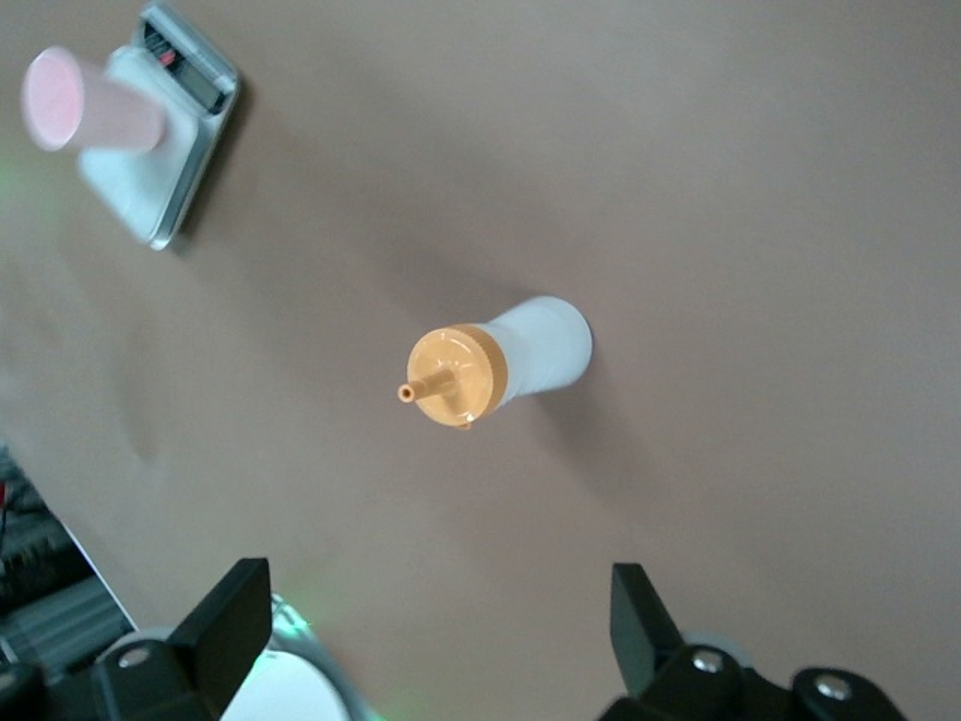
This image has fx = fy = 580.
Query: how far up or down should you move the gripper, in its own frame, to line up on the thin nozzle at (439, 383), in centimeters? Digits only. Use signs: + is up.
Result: 3.3
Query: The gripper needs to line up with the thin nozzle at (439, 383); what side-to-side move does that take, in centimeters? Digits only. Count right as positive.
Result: -1.1
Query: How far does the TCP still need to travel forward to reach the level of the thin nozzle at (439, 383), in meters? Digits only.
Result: 0.140
